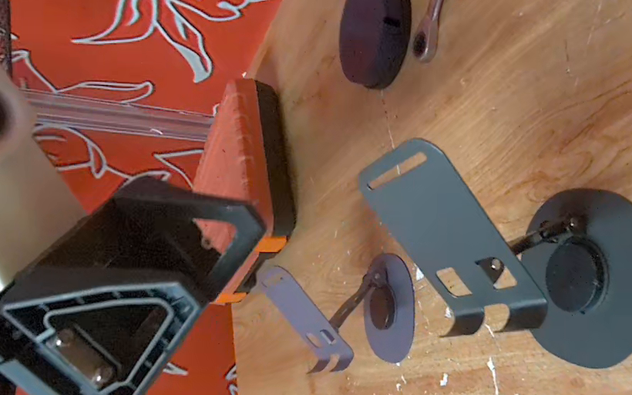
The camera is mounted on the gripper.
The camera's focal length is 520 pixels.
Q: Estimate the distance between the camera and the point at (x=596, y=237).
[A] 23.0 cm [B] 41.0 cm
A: [A] 23.0 cm
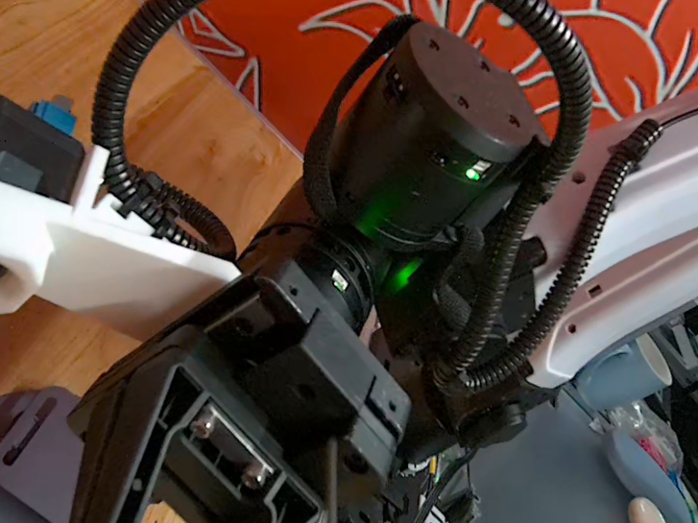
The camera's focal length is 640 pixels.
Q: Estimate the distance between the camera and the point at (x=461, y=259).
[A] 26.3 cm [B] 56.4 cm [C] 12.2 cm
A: [A] 26.3 cm
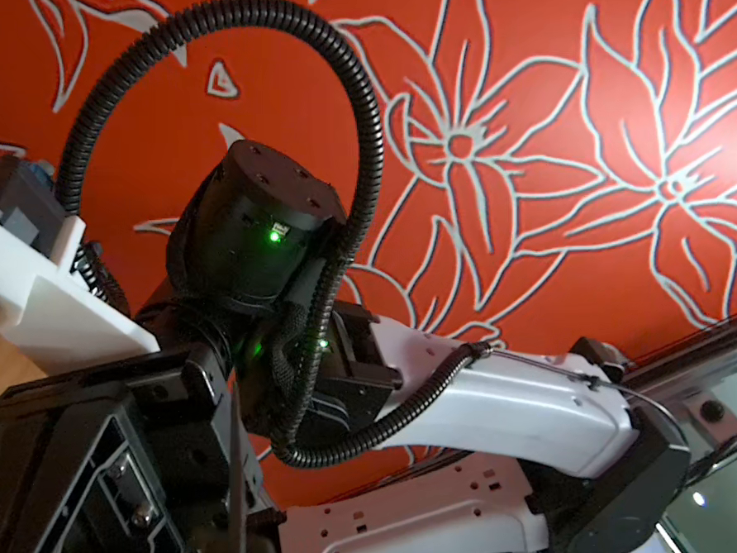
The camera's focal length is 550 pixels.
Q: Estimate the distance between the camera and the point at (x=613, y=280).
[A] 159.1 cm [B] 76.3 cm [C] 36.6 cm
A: [B] 76.3 cm
